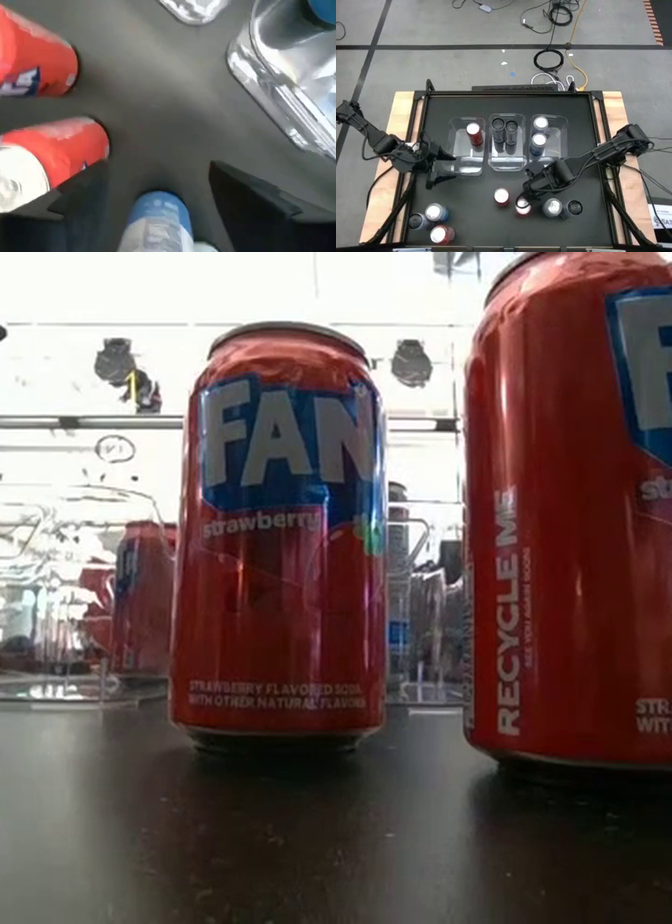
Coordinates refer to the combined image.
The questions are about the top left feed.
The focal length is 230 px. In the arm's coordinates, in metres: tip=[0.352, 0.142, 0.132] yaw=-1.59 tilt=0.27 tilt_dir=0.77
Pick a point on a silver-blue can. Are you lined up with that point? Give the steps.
Silver-blue can: pixel (156, 217)
Where the gripper would land: (173, 125)
Error right in the picture ≈ -0.010 m
Error up in the picture ≈ -0.071 m
Picture right, in the arm's axes = (cos(yaw), sin(yaw)) = (cos(-1.59), sin(-1.59)) = (-0.019, -1.000)
Picture up, in the arm's axes = (-sin(yaw), cos(yaw)) = (1.000, -0.019)
Move = error right * picture right + error up * picture up = -0.010 * (-0.019, -1.000) + (-0.071) * (1.000, -0.019) = (-0.071, 0.011) m
Goal = tip + move = (0.352, 0.142) + (-0.071, 0.011) = (0.281, 0.153) m
Length of the move = sqrt((-0.071)^2 + 0.011^2) = 0.072 m
Lined up (within 0.02 m)? 0.072 >= 0.02, so no
